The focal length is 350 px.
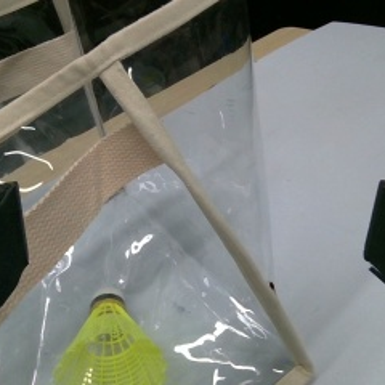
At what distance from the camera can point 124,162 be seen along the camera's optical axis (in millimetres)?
165

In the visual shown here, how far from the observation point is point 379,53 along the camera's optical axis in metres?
0.505

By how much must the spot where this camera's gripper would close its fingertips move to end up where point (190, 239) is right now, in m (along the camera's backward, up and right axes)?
(-0.195, -0.040, -0.006)

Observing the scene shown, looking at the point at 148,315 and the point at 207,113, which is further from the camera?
the point at 207,113

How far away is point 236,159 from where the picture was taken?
0.380 meters

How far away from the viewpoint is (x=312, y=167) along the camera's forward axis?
0.354 m

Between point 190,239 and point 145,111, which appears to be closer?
point 145,111

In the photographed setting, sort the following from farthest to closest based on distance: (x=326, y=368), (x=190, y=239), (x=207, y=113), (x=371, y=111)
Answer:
(x=207, y=113)
(x=371, y=111)
(x=190, y=239)
(x=326, y=368)

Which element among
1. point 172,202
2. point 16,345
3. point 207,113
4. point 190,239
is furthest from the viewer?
point 207,113

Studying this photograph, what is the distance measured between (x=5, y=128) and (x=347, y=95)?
41.4 cm

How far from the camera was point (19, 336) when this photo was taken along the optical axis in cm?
25.9

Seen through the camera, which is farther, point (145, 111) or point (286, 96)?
point (286, 96)

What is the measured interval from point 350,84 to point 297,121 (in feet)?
0.349

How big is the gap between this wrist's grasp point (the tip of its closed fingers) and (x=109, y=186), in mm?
66

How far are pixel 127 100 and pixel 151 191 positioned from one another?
21.7cm

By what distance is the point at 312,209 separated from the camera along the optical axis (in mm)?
315

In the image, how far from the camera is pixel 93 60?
143 millimetres

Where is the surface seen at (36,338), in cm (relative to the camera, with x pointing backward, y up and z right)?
(-25.6, -11.1, -11.9)

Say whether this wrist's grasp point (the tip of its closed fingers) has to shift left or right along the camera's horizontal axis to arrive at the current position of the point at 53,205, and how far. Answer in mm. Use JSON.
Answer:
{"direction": "left", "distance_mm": 58}

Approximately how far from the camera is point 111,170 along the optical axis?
163 millimetres

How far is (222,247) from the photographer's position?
29.6 centimetres

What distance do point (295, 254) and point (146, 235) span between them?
5.09 inches

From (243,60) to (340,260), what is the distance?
1.300 ft

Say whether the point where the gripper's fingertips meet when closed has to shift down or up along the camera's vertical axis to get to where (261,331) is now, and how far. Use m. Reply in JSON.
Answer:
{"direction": "down", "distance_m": 0.093}

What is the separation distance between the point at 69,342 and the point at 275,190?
0.221m

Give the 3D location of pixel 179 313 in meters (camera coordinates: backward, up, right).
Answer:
(-0.257, -0.090, -0.010)

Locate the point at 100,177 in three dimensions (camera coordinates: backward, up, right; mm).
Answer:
(-159, 7, -43)
